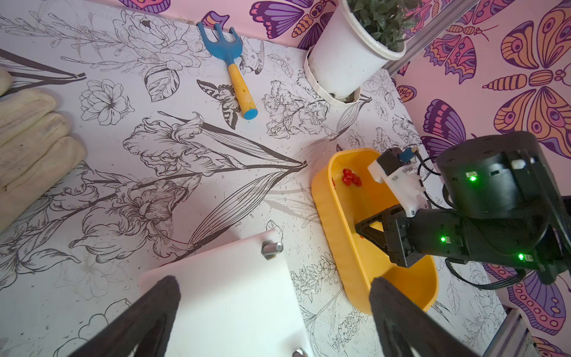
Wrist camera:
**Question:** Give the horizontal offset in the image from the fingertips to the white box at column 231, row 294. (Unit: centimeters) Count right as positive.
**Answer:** -3.3

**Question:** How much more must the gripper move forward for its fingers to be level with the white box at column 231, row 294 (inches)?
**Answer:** 1.3

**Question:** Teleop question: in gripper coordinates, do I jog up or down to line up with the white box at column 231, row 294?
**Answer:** down

